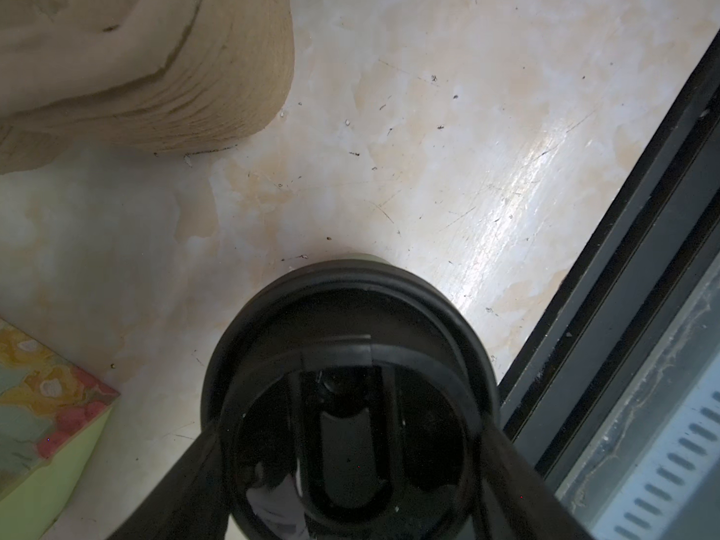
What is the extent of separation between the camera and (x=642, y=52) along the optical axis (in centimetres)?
18.0

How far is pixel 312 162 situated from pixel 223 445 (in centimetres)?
15.0

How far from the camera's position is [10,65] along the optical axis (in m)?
0.07

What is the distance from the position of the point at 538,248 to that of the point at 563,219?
0.81 inches

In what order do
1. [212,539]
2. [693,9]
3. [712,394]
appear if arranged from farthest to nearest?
[712,394] > [693,9] > [212,539]

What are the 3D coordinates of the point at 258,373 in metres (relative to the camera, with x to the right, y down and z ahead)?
(-0.024, 0.023, 0.078)

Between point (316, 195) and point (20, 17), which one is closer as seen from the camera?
point (20, 17)

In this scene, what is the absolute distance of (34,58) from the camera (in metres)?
0.07

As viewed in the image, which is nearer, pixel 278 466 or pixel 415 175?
pixel 278 466

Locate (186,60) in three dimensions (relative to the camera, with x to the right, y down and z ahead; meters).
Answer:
(-0.045, -0.051, 0.080)

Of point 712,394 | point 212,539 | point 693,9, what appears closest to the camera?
point 212,539

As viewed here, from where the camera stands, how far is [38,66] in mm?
72

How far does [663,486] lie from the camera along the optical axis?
0.728 feet

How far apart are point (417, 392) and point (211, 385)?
58mm

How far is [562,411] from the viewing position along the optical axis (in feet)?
0.71

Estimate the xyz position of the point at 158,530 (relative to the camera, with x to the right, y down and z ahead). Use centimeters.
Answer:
(-3.6, 4.3, 5.9)

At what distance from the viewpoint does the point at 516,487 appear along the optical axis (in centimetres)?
7.1

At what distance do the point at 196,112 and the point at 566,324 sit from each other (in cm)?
22.1

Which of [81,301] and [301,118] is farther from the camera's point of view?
[81,301]

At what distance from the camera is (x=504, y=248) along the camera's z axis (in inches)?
7.93

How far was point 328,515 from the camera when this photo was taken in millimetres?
88

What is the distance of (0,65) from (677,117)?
28.7 centimetres

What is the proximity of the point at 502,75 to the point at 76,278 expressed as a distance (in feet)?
0.96
